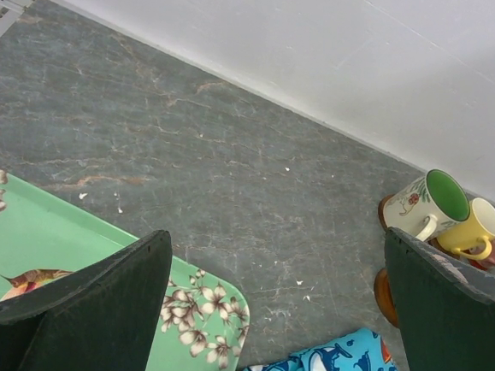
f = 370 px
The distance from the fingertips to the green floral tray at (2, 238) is 38.1 centimetres.
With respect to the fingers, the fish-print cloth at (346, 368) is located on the right.
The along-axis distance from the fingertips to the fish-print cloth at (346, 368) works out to 4.1 centimetres.
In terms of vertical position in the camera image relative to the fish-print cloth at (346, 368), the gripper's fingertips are further up.
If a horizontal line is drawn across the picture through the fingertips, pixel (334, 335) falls below it.
